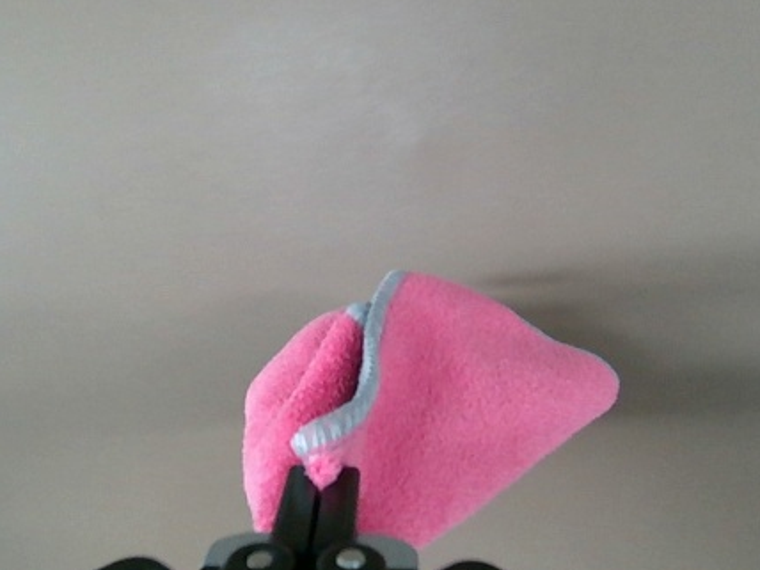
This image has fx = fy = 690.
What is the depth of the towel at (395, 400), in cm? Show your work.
Physical span ≈ 6.8 cm
Edge pixels: (328, 313), (478, 506)
Span in the image = sqrt((478 - 328)^2 + (506 - 313)^2) = 244 px
Distance = focal length * physical span / span in the image = 690 * 6.8 / 244 = 19.2 cm
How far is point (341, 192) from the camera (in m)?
0.416
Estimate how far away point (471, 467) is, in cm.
18.1
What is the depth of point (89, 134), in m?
0.449
